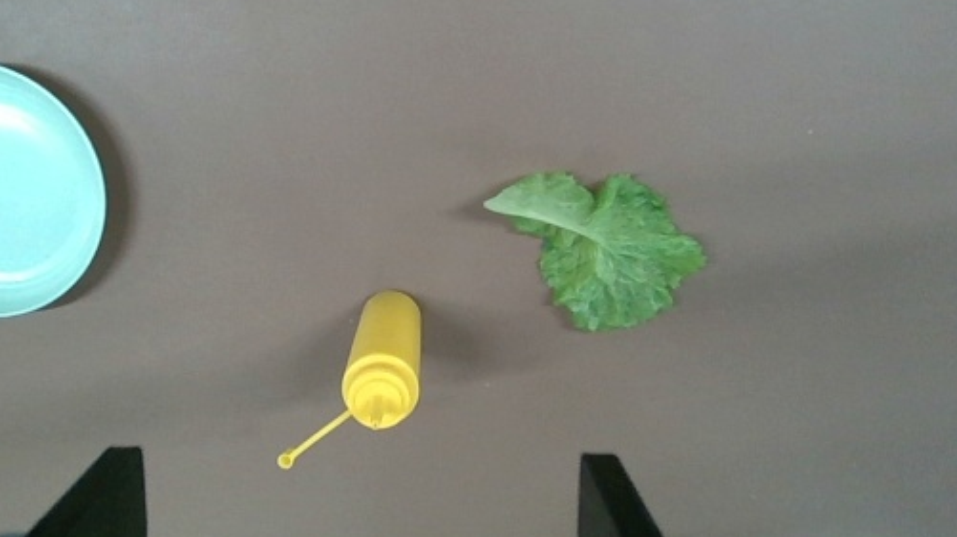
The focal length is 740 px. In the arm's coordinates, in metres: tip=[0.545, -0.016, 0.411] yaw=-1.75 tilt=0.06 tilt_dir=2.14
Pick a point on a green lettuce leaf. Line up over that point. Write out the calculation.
Green lettuce leaf: pixel (614, 253)
Spot straight below the gripper: (421, 193)
Gap right in the picture ≈ 0.145 m
Gap up in the picture ≈ -0.044 m
Picture right, in the arm's axes = (cos(yaw), sin(yaw)) = (cos(-1.75), sin(-1.75)) = (-0.178, -0.984)
Picture up, in the arm's axes = (-sin(yaw), cos(yaw)) = (0.984, -0.178)
Move = gap right * picture right + gap up * picture up = 0.145 * (-0.178, -0.984) + (-0.044) * (0.984, -0.178) = (-0.069, -0.135) m
Goal = tip + move = (0.545, -0.016) + (-0.069, -0.135) = (0.476, -0.151) m
Length of the move = sqrt((-0.069)^2 + (-0.135)^2) = 0.152 m
Lined up before moving (within 0.02 m)? 0.152 >= 0.02, so no
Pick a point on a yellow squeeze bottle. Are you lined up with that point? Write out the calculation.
Yellow squeeze bottle: pixel (381, 386)
Spot straight below the gripper: (421, 193)
Gap right in the picture ≈ -0.021 m
Gap up in the picture ≈ -0.094 m
Picture right, in the arm's axes = (cos(yaw), sin(yaw)) = (cos(-1.75), sin(-1.75)) = (-0.178, -0.984)
Picture up, in the arm's axes = (-sin(yaw), cos(yaw)) = (0.984, -0.178)
Move = gap right * picture right + gap up * picture up = -0.021 * (-0.178, -0.984) + (-0.094) * (0.984, -0.178) = (-0.089, 0.037) m
Goal = tip + move = (0.545, -0.016) + (-0.089, 0.037) = (0.456, 0.021) m
Length of the move = sqrt((-0.089)^2 + 0.037^2) = 0.096 m
Lined up (within 0.02 m)? 0.096 >= 0.02, so no
